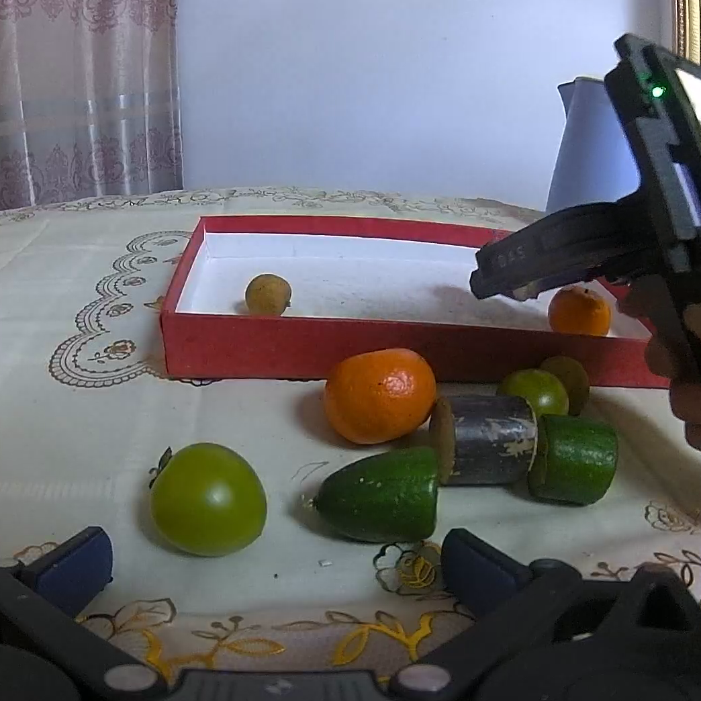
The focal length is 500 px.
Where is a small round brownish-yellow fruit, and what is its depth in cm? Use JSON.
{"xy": [267, 295], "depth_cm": 28.0}
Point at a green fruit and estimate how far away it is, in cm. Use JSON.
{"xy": [208, 497], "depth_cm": 14.1}
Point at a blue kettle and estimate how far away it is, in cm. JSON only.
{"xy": [595, 167], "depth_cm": 46.6}
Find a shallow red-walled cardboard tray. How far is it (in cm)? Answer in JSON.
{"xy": [204, 346], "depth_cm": 22.9}
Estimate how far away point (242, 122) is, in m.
1.151
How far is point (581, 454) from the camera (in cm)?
16.1
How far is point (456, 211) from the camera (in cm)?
60.9
